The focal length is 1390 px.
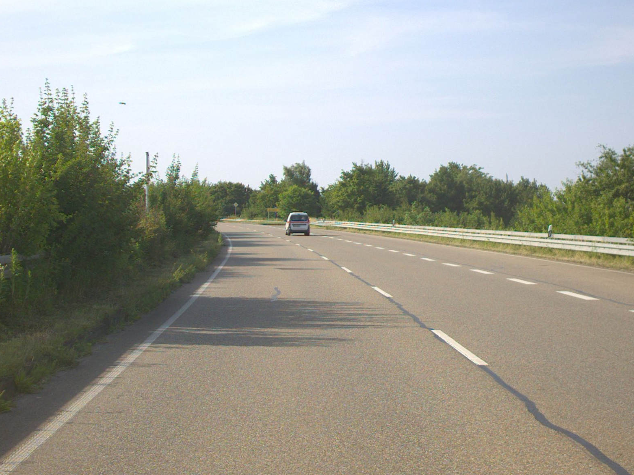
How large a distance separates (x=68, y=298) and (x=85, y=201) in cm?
196

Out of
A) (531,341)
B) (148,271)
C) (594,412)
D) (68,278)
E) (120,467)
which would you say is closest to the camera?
(120,467)

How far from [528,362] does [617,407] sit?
3337mm

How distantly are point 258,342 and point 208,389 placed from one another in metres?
4.49

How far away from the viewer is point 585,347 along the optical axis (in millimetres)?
16061

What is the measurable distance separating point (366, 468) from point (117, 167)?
13623mm

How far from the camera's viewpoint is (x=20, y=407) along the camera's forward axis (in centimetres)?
1095

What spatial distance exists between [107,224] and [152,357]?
5644 mm

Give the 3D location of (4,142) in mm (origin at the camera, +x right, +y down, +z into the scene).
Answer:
(-3923, -1181, 17445)

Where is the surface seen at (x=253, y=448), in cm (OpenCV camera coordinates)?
(-42, 138, 913)

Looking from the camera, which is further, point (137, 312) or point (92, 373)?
point (137, 312)

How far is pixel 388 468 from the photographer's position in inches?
331

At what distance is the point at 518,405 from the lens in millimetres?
11154

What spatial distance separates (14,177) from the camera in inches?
690

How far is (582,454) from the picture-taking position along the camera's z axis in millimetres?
8938

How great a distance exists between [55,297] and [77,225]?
8.76 feet

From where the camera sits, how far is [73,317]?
1755cm

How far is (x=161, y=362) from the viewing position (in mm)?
14444

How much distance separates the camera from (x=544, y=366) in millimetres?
13915

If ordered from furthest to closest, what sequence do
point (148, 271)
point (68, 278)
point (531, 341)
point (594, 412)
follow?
point (148, 271), point (68, 278), point (531, 341), point (594, 412)

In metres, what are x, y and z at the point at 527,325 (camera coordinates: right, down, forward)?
(2.89, 1.20, 19.09)

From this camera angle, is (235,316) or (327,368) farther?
(235,316)
